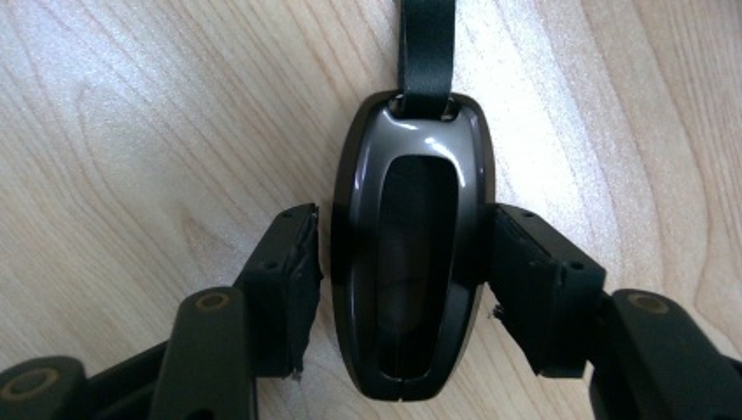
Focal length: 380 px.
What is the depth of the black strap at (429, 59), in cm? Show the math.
Physical span ≈ 1.1 cm
Endpoints: (399, 59), (452, 59)
Apparent span = 452 − 399 = 53 px
Distance = focal length × physical span ÷ apparent span = 380 × 1.1 ÷ 53 = 7.9 cm
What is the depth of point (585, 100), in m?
0.102
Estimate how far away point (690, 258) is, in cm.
11.7
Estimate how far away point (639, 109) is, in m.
0.103
